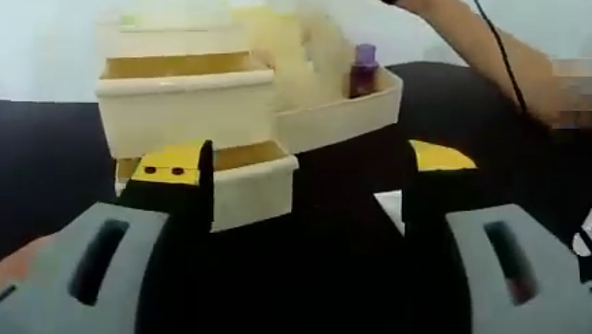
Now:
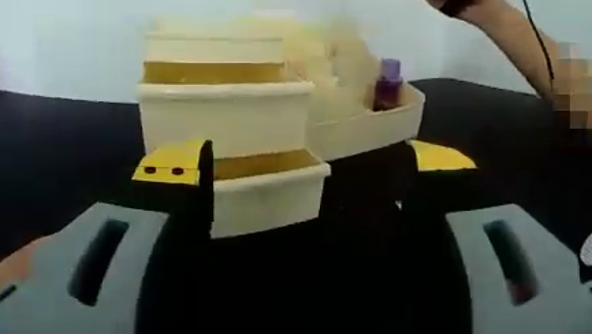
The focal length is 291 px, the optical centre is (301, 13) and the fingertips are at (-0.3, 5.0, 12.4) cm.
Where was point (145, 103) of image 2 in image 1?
[105, 100]
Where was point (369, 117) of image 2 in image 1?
[344, 104]
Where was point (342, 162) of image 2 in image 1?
[314, 153]
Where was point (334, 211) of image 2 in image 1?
[306, 207]
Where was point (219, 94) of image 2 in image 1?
[179, 87]
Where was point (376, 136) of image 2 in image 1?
[353, 124]
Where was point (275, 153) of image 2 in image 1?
[241, 147]
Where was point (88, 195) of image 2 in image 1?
[70, 195]
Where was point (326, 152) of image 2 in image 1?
[295, 144]
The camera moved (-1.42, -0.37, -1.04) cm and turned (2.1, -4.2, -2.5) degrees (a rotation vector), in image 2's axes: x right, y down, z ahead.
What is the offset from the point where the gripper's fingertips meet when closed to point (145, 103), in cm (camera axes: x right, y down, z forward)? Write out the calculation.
Same point in image 1: (105, 100)
Lens distortion: too large to triangulate
Estimated depth ≈ 16.1 cm
Right of the camera ≈ -10.0 cm
Down from the camera ≈ 5.8 cm
Offset = (right, down, depth) − fingertips = (-10.0, 5.8, 16.1) − (-0.3, 5.0, 12.4) = (-9.7, 0.8, 3.7) cm
Between the fingers? no
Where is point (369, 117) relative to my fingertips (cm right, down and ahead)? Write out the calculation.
Same point in image 1: (344, 104)
Lens distortion: small
Corrected for the turn = (344, 104) rotated by (-2.1, 4.2, 2.5) degrees = (362, 119)
Disparity in x = 362 − 369 = -7 px, too small to triangulate
Estimated depth ≈ 31.9 cm
Right of the camera ≈ 8.0 cm
Down from the camera ≈ 12.1 cm
Offset = (right, down, depth) − fingertips = (8.0, 12.1, 31.9) − (-0.3, 5.0, 12.4) = (8.3, 7.1, 19.5) cm
Between the fingers? no
